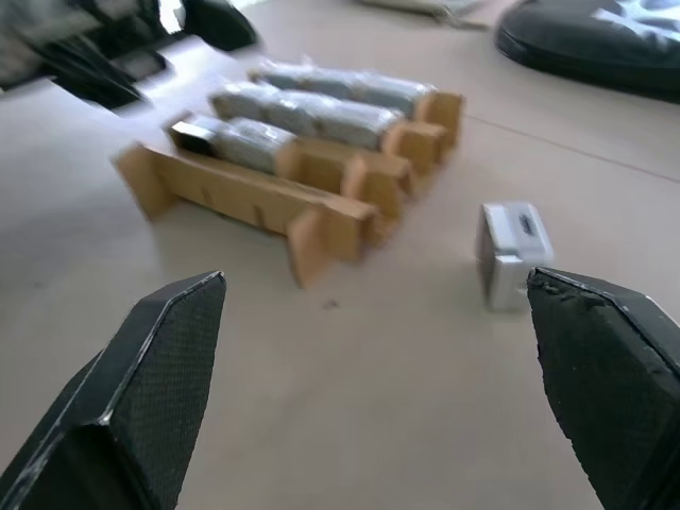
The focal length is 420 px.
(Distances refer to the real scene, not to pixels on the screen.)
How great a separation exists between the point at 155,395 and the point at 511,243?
0.160 m

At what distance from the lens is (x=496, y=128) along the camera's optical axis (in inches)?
12.46

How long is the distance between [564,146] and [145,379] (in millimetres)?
311

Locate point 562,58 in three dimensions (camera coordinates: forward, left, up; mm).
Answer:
(341, -185, 160)

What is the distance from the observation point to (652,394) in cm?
5.9

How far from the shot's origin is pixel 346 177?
0.233 m

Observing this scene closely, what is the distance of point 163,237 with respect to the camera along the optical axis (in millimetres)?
275

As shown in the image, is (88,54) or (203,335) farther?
(88,54)

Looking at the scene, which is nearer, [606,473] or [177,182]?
[606,473]

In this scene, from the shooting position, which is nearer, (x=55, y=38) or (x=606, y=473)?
(x=606, y=473)

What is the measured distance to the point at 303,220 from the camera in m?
0.208

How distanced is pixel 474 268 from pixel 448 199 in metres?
0.062

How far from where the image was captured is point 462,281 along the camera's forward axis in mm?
216

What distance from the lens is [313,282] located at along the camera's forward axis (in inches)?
9.06

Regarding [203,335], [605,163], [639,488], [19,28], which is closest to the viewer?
[639,488]

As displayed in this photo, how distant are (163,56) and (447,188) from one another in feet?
0.674

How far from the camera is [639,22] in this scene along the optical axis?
326 millimetres

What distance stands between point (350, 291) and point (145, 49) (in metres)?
0.197

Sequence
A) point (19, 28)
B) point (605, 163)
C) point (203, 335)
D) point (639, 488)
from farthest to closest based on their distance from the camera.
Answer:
1. point (605, 163)
2. point (19, 28)
3. point (203, 335)
4. point (639, 488)

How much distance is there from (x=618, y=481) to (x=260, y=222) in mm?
218

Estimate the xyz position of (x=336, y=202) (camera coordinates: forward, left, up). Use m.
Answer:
(0.221, 0.000, 0.027)

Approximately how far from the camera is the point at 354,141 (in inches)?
10.31

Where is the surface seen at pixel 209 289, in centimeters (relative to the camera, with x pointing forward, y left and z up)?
(9.0, 2.7, -0.8)
